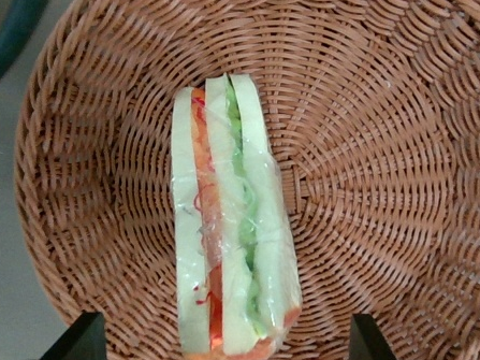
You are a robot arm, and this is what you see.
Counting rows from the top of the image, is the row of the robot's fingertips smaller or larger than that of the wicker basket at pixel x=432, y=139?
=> The row number is larger for the robot's fingertips.
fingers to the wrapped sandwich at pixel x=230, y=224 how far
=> Looks like 4.1 centimetres.
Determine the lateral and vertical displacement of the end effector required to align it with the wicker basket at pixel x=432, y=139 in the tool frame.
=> The gripper should go 11.3 centimetres to the right and 6.5 centimetres up.
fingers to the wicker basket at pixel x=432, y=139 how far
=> Looks like 16.1 centimetres.
